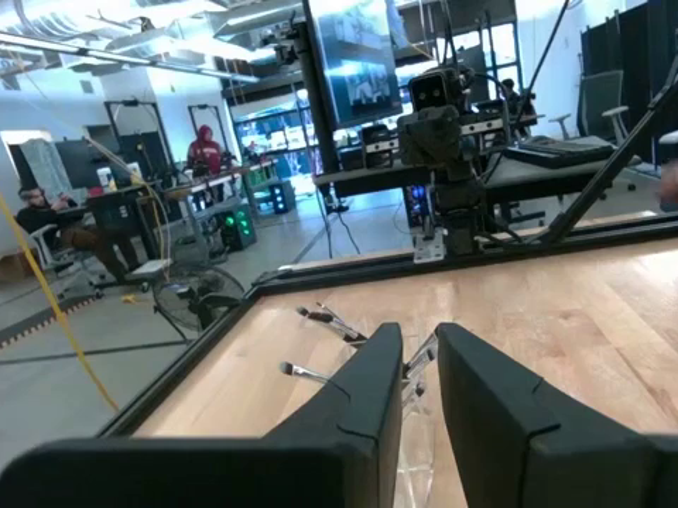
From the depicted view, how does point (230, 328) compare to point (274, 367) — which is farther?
point (230, 328)

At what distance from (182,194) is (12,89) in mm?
2075

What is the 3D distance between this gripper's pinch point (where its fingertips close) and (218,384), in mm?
500

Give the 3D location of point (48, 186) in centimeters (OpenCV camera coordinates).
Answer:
(-269.1, -62.3, 442.8)

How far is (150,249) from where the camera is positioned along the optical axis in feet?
14.698

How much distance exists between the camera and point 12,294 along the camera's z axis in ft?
16.871

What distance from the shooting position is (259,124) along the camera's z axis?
207.02 inches

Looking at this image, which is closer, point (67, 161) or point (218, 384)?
point (218, 384)

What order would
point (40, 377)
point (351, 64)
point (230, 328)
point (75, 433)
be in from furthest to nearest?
point (40, 377), point (75, 433), point (351, 64), point (230, 328)

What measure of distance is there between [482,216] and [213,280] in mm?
2241

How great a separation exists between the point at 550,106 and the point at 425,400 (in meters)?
4.712

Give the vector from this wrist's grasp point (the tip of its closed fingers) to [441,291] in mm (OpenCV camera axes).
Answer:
(138, 36, 574)

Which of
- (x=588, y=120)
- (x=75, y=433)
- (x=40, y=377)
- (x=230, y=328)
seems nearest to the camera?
(x=230, y=328)

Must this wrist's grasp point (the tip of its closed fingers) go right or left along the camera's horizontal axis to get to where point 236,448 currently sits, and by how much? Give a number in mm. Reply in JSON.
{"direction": "left", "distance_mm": 26}

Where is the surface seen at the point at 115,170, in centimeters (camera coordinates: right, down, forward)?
(-204.6, -77.1, 433.9)

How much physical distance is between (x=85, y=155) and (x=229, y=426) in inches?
175.47

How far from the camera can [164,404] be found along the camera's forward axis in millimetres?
541

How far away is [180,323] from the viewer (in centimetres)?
269.7

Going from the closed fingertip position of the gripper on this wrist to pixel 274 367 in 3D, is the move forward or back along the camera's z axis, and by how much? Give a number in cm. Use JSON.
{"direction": "forward", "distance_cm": 45.9}

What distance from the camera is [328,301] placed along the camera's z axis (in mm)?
749

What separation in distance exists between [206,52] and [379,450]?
227.27 inches

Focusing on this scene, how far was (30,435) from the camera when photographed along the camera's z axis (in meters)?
2.221

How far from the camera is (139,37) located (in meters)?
4.852

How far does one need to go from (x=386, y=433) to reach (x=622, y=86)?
4.762 m

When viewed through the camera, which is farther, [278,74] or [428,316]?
[278,74]

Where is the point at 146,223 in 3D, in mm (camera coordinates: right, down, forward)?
(-1820, -287, 4471)

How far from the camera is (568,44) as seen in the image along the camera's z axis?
4.299 m
